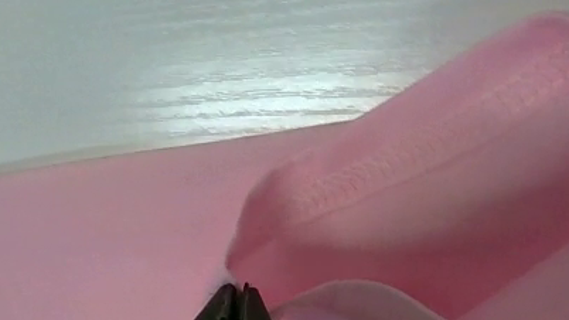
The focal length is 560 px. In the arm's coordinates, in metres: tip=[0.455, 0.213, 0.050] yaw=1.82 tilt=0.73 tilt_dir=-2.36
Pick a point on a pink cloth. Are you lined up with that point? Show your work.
Pink cloth: at (489, 235)
Spot straight below the gripper: (281, 266)
Error right in the image ≈ 0.059 m
Error up in the image ≈ 0.017 m
Image right, in the arm's axes = (cos(yaw), sin(yaw)) = (cos(1.82), sin(1.82)) = (-0.247, 0.969)
Image up, in the arm's axes = (-sin(yaw), cos(yaw)) = (-0.969, -0.247)
Move = error right · image right + error up · image up = 0.059 · (-0.247, 0.969) + 0.017 · (-0.969, -0.247) = (-0.031, 0.053) m
New position = tip + move = (0.455, 0.213) + (-0.031, 0.053) = (0.424, 0.266) m
Length of the move = √((-0.031)² + 0.053²) = 0.061 m
Lined up (within 0.02 m)? 0.061 ≥ 0.02, so no
